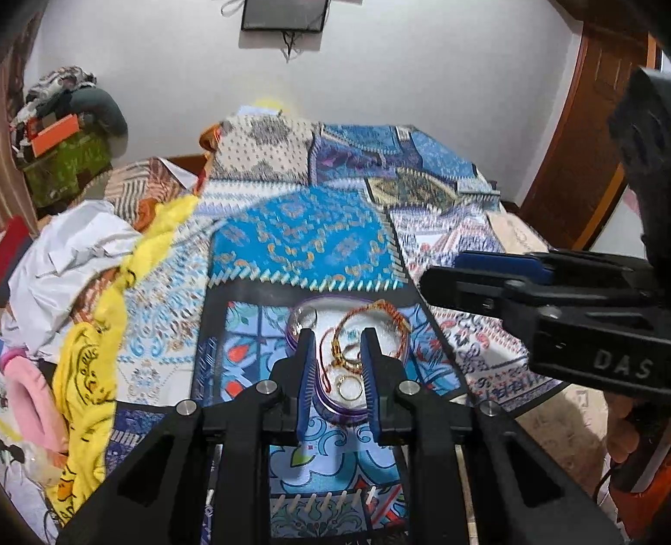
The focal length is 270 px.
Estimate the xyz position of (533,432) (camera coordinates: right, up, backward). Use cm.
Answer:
(14.4, -11.8, -12.8)

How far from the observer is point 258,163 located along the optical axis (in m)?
0.530

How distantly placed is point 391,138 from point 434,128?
91.9 centimetres

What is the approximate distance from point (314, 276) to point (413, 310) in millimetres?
110

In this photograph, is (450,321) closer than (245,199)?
Yes

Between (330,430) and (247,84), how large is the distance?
59.02 inches

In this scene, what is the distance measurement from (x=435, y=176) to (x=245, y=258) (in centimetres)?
59.1

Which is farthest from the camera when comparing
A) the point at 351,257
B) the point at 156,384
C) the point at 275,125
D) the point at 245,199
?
the point at 275,125

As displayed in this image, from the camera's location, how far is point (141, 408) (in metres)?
0.180

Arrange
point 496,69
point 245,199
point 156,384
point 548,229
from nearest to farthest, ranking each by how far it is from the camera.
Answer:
point 156,384
point 245,199
point 496,69
point 548,229

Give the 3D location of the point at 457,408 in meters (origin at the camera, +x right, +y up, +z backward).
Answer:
(0.038, -0.043, -0.070)

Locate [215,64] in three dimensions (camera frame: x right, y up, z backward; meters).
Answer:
(-0.621, 1.065, -0.955)

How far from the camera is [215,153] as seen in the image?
1.773ft

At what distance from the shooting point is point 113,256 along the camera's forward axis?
1.473ft

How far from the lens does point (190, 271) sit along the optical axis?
0.255 metres

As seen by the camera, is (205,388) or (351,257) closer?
(205,388)

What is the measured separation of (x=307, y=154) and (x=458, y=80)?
1344mm

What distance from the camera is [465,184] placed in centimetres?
66.9

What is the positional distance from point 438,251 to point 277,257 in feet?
0.638

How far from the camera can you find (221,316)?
224mm

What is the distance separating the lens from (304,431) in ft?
0.234

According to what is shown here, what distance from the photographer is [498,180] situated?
70.88 inches

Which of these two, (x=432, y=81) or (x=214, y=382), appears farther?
(x=432, y=81)
